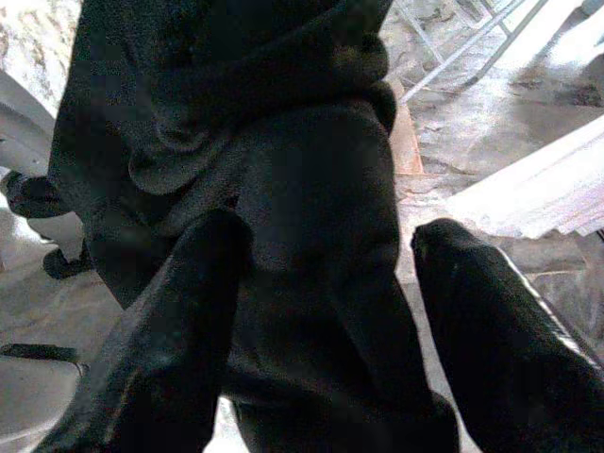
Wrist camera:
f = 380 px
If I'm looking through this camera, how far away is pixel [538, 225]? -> Looks like 85.5 cm.
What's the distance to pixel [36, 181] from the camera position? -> It's roughly 42.0 cm from the lens.
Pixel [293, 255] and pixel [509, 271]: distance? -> They're about 4.4 cm apart.
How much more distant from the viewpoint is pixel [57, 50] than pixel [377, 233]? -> The gap is 76.2 cm.
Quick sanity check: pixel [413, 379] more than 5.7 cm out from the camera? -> Yep
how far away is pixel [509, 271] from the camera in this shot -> It's 6.8 cm away.
